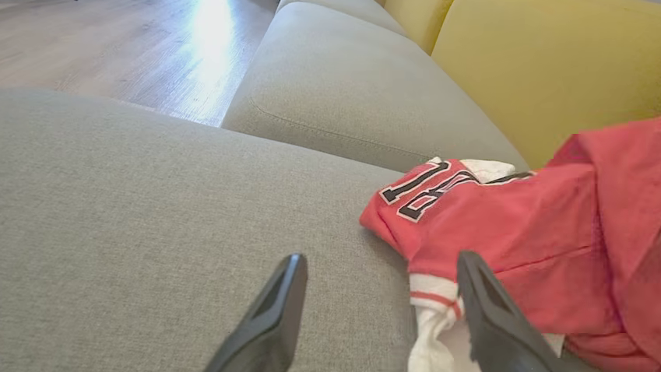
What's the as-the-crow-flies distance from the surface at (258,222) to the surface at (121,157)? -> 125 mm.
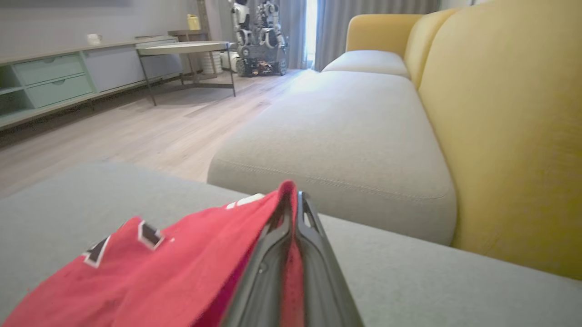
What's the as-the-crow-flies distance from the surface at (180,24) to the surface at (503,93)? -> 3462 mm.
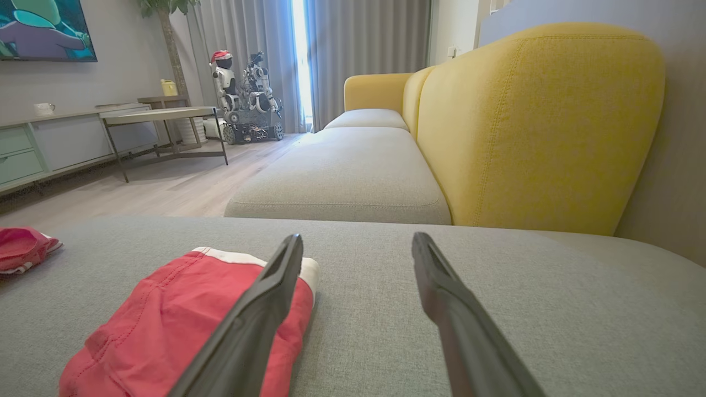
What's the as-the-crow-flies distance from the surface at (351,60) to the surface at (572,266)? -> 3641 mm.
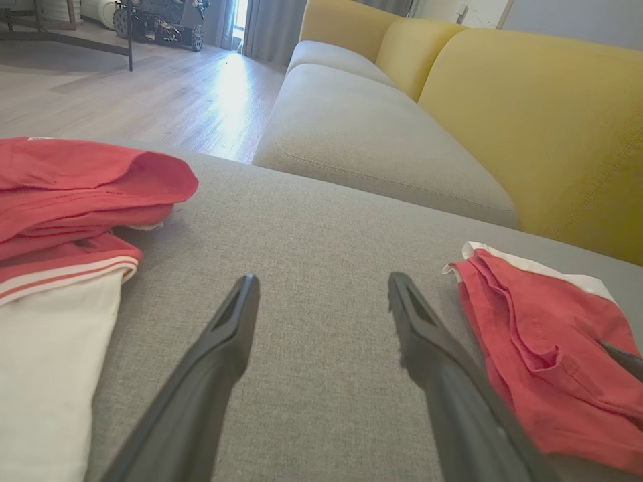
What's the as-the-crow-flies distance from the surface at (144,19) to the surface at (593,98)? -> 3127 mm.
